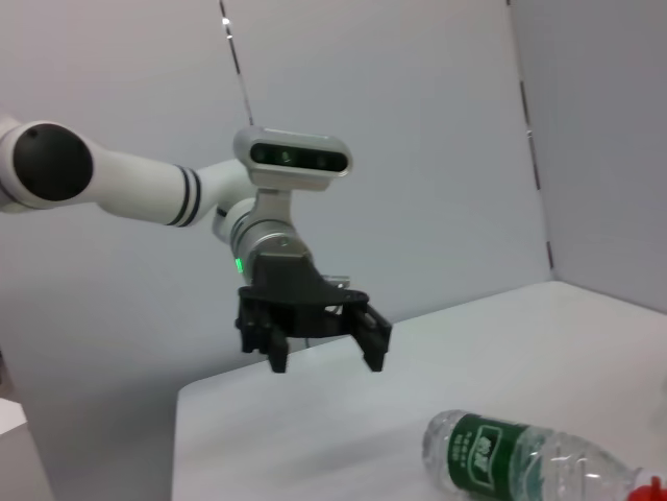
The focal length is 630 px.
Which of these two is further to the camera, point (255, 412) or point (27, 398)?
point (27, 398)

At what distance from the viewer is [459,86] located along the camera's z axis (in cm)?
94.2

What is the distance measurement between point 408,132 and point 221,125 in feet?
0.89

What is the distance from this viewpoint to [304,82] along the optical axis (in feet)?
2.96

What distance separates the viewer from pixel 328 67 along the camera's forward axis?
90.7 cm

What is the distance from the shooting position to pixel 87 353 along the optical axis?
877mm

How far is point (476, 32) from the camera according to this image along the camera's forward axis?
939 mm

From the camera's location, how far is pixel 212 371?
0.92 meters

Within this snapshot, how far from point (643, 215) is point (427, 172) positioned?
30.5 cm

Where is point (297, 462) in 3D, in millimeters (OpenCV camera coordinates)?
(-42, 205, 615)

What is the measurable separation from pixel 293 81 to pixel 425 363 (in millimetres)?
434

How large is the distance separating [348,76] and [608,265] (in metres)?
0.45

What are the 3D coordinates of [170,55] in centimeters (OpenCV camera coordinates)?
(-23.1, -26.6, 86.5)

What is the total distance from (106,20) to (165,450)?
1.969 feet

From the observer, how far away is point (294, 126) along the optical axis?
2.991 ft

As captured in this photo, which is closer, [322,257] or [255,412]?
[255,412]

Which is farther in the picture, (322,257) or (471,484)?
(322,257)

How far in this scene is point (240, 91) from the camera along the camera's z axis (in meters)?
0.89

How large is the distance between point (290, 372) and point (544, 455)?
46.1 centimetres

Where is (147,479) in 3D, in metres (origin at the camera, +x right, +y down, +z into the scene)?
(-0.279, 0.329, 0.920)

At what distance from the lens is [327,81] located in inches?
35.80

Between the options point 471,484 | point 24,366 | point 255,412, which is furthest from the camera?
point 24,366

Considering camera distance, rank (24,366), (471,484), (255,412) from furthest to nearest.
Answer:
(24,366), (255,412), (471,484)
